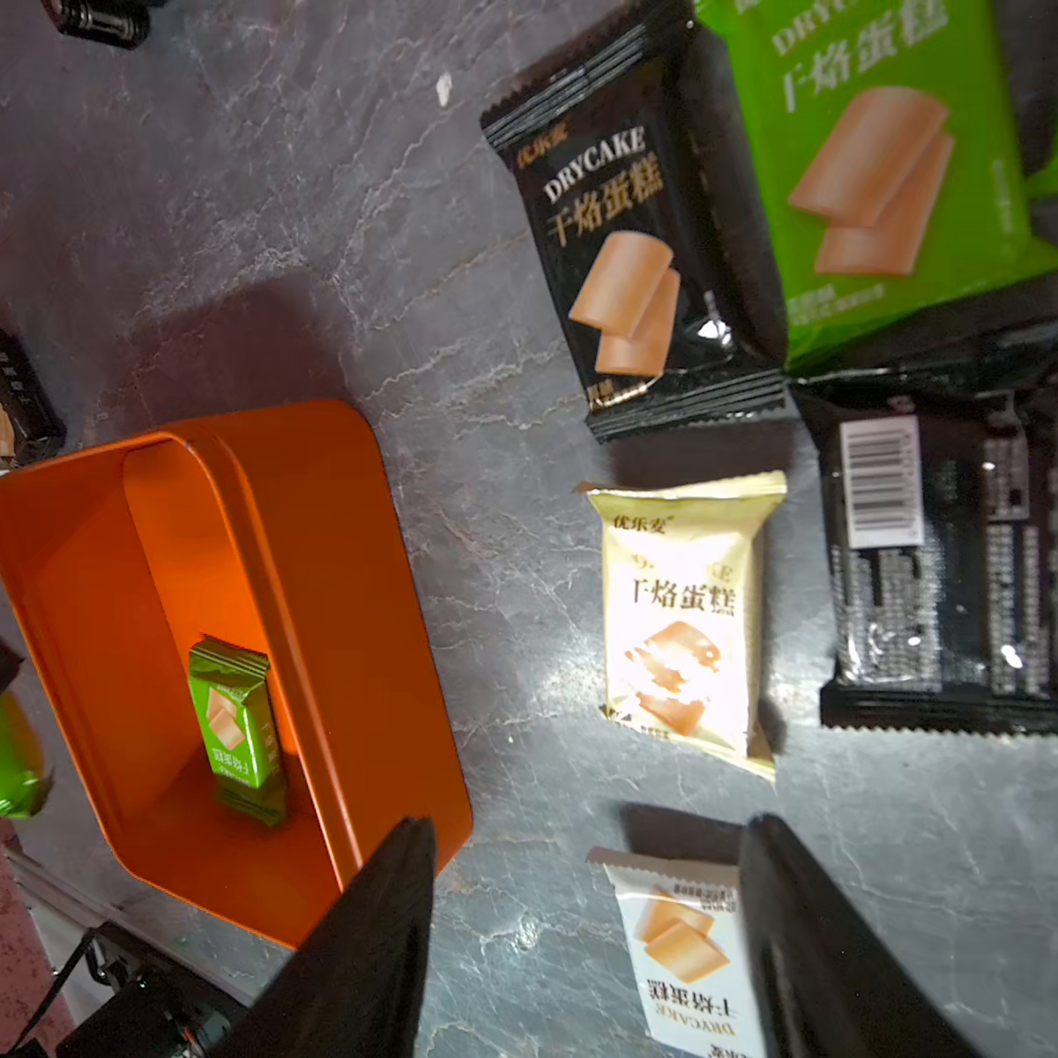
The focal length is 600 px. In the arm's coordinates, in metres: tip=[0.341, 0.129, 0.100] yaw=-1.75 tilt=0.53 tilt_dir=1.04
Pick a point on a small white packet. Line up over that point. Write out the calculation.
Small white packet: pixel (681, 901)
Where the gripper would land: (721, 648)
Gap right in the image ~ -0.008 m
Gap up in the image ~ -0.086 m
Image right, in the arm's axes = (cos(yaw), sin(yaw)) = (cos(-1.75), sin(-1.75)) = (-0.178, -0.984)
Image up, in the arm's axes = (-sin(yaw), cos(yaw)) = (0.984, -0.178)
Move = gap right * image right + gap up * image up = -0.008 * (-0.178, -0.984) + (-0.086) * (0.984, -0.178) = (-0.083, 0.023) m
New position = tip + move = (0.341, 0.129) + (-0.083, 0.023) = (0.258, 0.152) m
Distance to move = sqrt((-0.083)**2 + 0.023**2) = 0.086 m
Lined up before moving (within 0.02 m)? 0.086 >= 0.02, so no
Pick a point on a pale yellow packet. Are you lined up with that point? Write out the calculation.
Pale yellow packet: pixel (681, 556)
Where the gripper would land: (721, 648)
Gap right in the image ~ -0.012 m
Gap up in the image ~ 0.022 m
Image right, in the arm's axes = (cos(yaw), sin(yaw)) = (cos(-1.75), sin(-1.75)) = (-0.178, -0.984)
Image up, in the arm's axes = (-sin(yaw), cos(yaw)) = (0.984, -0.178)
Move = gap right * image right + gap up * image up = -0.012 * (-0.178, -0.984) + 0.022 * (0.984, -0.178) = (0.024, 0.008) m
New position = tip + move = (0.341, 0.129) + (0.024, 0.008) = (0.365, 0.137) m
Distance to move = sqrt(0.024**2 + 0.008**2) = 0.025 m
Lined up (within 0.02 m)? 0.025 >= 0.02, so no
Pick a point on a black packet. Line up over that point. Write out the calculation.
Black packet: pixel (935, 431)
Where the gripper would land: (721, 648)
Gap right in the image ~ 0.040 m
Gap up in the image ~ 0.057 m
Image right, in the arm's axes = (cos(yaw), sin(yaw)) = (cos(-1.75), sin(-1.75)) = (-0.178, -0.984)
Image up, in the arm's axes = (-sin(yaw), cos(yaw)) = (0.984, -0.178)
Move = gap right * image right + gap up * image up = 0.040 * (-0.178, -0.984) + 0.057 * (0.984, -0.178) = (0.049, -0.050) m
New position = tip + move = (0.341, 0.129) + (0.049, -0.050) = (0.390, 0.079) m
Distance to move = sqrt(0.049**2 + (-0.050)**2) = 0.070 m
Lined up before moving (within 0.02 m)? 0.070 >= 0.02, so no
